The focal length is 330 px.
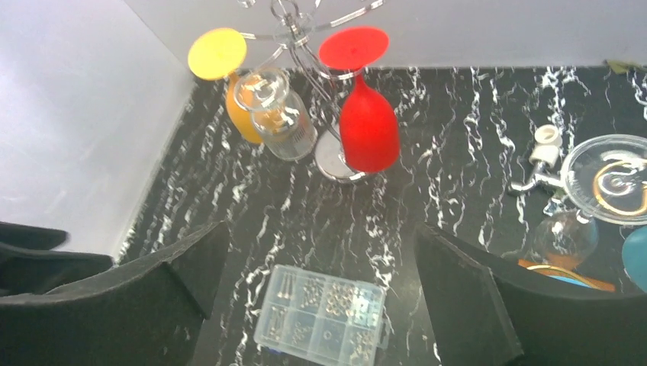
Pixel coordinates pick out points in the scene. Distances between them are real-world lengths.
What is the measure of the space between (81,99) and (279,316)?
0.625 meters

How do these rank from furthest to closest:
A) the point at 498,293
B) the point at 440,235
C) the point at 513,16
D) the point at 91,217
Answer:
the point at 91,217
the point at 513,16
the point at 440,235
the point at 498,293

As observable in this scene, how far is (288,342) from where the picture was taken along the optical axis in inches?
21.15

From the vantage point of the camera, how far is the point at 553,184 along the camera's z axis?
1.737 feet

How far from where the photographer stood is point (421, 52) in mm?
697

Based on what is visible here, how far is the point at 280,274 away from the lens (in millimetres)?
587

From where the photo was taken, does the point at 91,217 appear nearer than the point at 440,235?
No

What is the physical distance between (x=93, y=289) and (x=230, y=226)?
2.135 feet

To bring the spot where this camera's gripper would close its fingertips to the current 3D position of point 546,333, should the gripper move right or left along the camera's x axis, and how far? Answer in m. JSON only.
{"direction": "right", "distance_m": 0.043}

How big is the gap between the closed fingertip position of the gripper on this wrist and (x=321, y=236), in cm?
49.3

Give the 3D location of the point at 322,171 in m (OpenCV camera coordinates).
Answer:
(-0.004, -0.031, 0.677)

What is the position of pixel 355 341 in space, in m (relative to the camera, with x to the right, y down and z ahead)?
(0.048, 0.241, 0.512)

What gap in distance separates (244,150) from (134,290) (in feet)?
2.369

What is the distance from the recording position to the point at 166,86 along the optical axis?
910 millimetres

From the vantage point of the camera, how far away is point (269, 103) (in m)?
0.356

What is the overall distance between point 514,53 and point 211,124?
69.7 cm

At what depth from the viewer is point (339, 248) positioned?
61.5 cm

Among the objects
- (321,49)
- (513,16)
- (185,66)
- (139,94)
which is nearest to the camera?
(321,49)

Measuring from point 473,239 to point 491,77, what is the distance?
1.121 ft

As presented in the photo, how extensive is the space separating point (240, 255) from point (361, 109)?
1.366 feet

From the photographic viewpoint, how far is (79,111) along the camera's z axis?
70.8cm

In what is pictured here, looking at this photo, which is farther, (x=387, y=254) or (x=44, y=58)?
(x=44, y=58)

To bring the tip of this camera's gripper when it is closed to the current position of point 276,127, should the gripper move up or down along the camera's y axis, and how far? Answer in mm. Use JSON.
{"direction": "up", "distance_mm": 86}

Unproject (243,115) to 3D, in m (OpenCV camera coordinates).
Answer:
(-0.117, -0.103, 0.481)

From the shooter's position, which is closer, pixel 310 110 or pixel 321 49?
pixel 321 49

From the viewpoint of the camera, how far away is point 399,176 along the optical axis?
0.638m

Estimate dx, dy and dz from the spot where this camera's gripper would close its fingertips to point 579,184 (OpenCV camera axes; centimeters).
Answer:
(19.0, -2.0, 9.2)
